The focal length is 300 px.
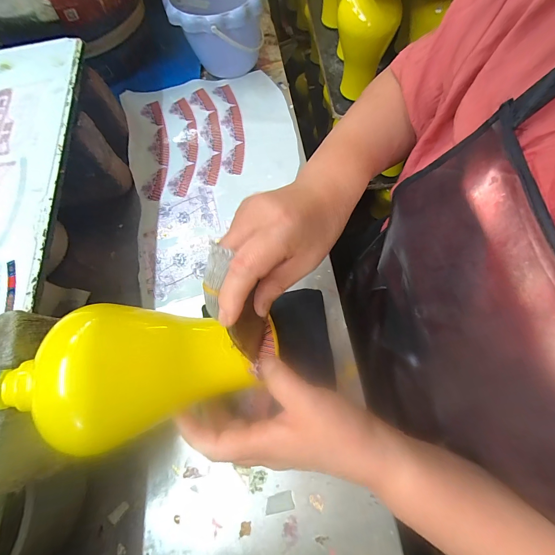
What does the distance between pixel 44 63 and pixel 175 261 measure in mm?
295

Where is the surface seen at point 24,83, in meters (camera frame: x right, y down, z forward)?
(-0.305, -0.237, 0.372)

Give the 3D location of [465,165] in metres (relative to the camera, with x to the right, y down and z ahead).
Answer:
(0.134, -0.080, 0.197)

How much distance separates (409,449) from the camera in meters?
0.23

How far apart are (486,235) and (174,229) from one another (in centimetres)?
38.1

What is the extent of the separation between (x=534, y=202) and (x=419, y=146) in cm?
15.2

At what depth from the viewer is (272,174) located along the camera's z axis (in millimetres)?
455

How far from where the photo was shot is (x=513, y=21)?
17.0 centimetres

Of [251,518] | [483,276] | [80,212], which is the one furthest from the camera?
[80,212]

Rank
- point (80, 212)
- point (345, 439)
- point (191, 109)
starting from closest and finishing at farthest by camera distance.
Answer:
point (345, 439)
point (80, 212)
point (191, 109)

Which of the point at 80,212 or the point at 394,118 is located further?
the point at 80,212

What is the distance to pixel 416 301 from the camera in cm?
25.1

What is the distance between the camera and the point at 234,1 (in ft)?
1.64

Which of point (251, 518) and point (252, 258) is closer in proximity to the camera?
point (252, 258)

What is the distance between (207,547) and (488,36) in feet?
1.62

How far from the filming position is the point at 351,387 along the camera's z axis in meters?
0.34

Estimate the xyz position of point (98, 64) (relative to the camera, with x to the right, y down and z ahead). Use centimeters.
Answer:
(-30.4, -36.6, 51.2)

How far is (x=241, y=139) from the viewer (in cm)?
48.3

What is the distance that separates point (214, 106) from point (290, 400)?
1.613ft

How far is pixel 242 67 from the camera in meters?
0.53

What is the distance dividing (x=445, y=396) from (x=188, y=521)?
0.28 meters

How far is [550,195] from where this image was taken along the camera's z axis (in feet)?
0.53

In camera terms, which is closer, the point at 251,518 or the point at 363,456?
the point at 363,456
